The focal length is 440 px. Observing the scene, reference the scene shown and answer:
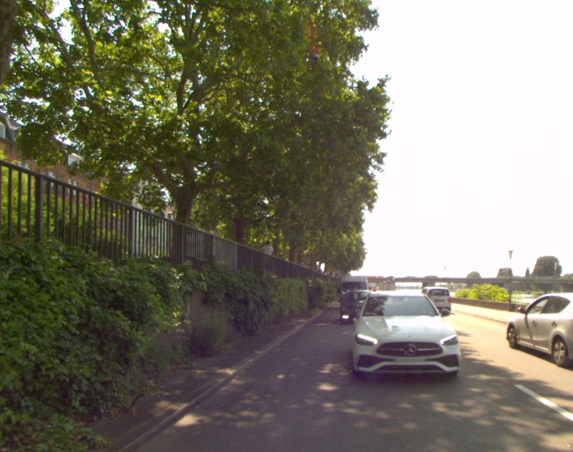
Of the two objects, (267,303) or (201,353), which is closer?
(201,353)

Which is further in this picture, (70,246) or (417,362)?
(417,362)

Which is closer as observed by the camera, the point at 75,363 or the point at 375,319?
the point at 75,363

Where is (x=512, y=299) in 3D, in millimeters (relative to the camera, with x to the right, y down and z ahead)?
(16335, 5137, 29080)

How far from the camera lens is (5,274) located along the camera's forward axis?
433 cm

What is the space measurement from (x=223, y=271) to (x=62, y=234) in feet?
20.6

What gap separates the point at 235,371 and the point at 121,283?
3002 mm

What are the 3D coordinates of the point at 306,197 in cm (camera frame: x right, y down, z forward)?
(102, -115, 1882)

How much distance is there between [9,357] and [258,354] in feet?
22.4

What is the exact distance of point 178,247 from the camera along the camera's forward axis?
9241 mm

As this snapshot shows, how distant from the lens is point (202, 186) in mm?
17838

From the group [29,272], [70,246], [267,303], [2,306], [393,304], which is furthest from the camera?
[267,303]

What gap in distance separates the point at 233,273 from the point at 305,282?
15.0 metres

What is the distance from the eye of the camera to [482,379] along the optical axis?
714 centimetres

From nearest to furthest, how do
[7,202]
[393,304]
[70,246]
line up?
[7,202] < [70,246] < [393,304]

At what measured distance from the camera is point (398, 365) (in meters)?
6.87

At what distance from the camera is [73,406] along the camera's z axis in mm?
4548

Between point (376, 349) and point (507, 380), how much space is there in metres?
2.65

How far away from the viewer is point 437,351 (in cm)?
699

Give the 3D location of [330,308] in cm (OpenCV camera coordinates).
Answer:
(355, 619, 3264)

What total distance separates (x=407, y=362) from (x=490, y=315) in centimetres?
1915

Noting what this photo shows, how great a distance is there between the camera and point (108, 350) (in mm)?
5209

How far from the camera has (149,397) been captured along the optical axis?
596 centimetres
